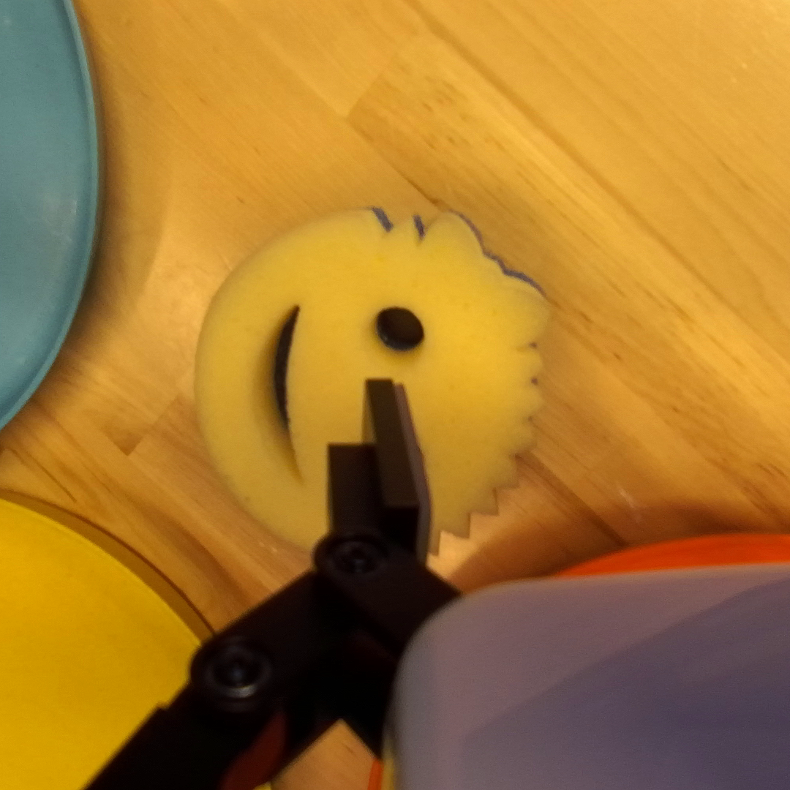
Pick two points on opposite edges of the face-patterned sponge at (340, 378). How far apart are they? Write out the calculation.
Actual span ≈ 9.8 cm
Edges: (195, 373), (537, 386)
Span in the image = √((537 - 195)² + (386 - 373)²) = 342 px
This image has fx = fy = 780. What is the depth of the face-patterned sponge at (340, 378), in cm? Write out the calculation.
Depth = focal length × actual span / span in the image = 780 × 9.8 / 342 = 22.4 cm
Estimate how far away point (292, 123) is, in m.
0.24
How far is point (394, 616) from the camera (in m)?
0.09
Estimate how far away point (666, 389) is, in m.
0.23
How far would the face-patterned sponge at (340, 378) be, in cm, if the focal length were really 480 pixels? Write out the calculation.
Depth = focal length × actual span / span in the image = 480 × 9.8 / 342 = 13.8 cm
